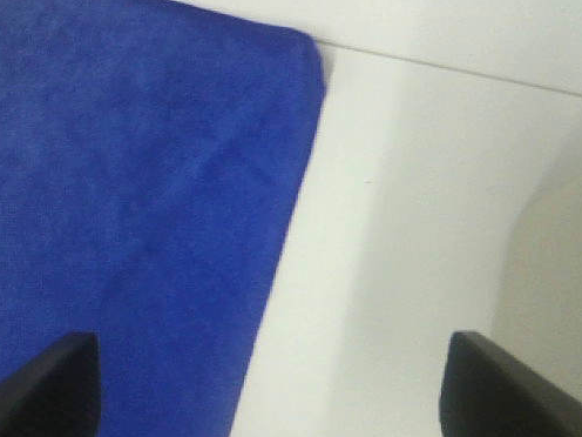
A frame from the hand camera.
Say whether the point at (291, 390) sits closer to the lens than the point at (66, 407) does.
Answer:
no
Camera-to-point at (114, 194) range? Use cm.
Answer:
about 37.8 cm
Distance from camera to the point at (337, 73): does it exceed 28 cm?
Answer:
yes
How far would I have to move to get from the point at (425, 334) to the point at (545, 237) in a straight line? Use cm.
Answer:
about 9.4 cm
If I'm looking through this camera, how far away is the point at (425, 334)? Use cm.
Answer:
about 37.1 cm
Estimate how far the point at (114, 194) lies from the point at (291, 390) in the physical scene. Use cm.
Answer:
about 16.9 cm
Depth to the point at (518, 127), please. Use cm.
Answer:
about 38.6 cm
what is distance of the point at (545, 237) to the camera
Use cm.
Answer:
about 36.9 cm
